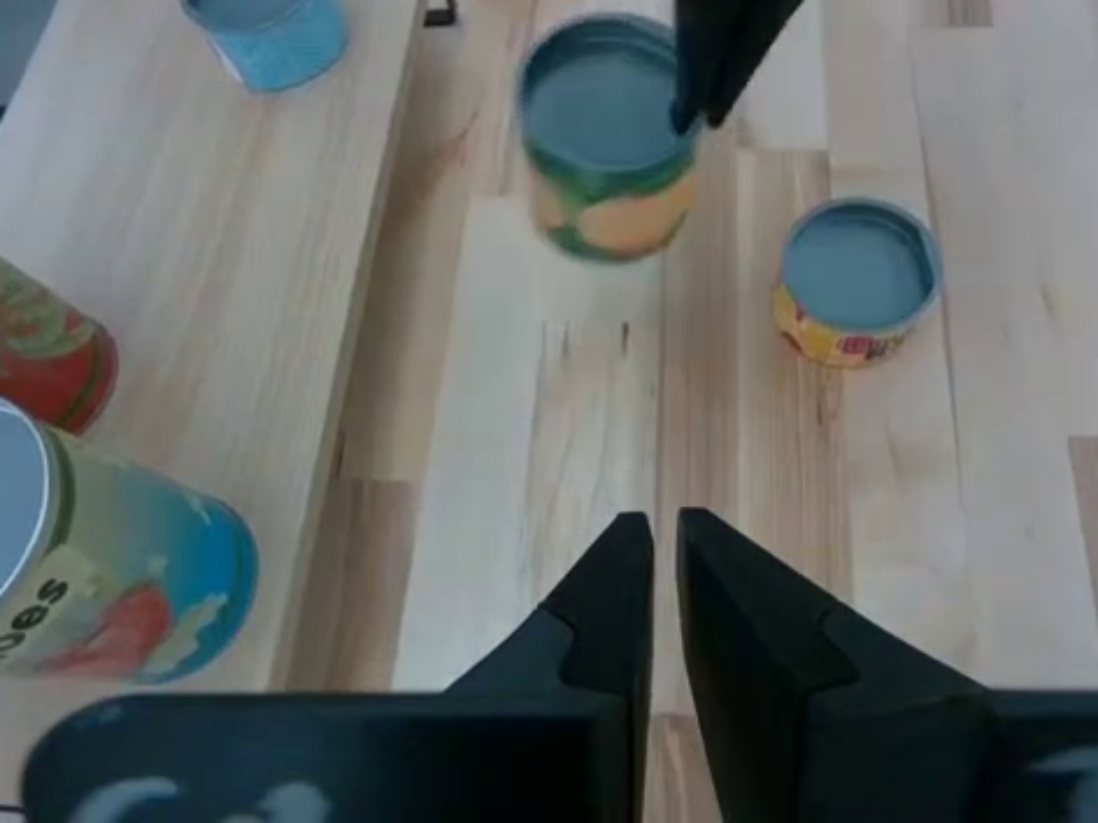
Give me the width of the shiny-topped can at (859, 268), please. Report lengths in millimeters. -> 61 mm
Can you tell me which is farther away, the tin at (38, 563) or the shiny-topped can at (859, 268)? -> The shiny-topped can
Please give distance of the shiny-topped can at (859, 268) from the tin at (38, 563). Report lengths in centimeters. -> 29.4 cm
